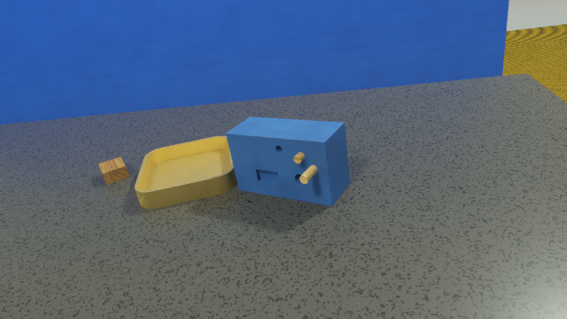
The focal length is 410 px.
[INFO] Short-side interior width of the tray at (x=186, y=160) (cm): 11
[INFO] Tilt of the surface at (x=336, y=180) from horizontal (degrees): 90
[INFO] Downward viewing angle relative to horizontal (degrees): 26
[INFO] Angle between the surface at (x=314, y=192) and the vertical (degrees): 0
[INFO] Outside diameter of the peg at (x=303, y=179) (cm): 1
